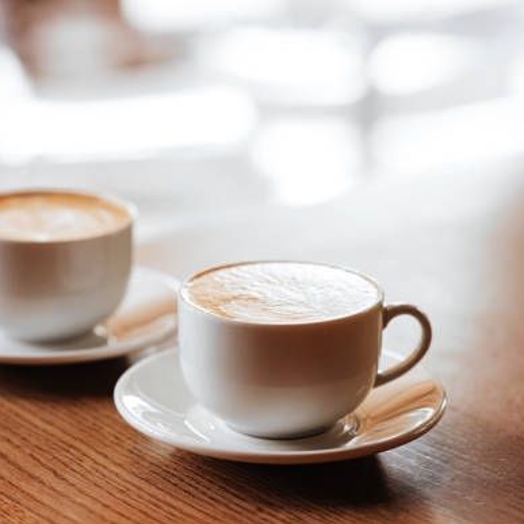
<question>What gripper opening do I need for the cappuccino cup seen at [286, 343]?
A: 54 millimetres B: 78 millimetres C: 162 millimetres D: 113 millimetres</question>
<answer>B</answer>
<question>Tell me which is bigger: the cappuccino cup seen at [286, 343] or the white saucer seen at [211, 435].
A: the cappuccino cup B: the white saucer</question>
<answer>B</answer>
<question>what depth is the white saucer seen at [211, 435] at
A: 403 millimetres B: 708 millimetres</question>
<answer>B</answer>
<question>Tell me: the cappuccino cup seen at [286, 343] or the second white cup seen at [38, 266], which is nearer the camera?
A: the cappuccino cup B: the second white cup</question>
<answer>A</answer>
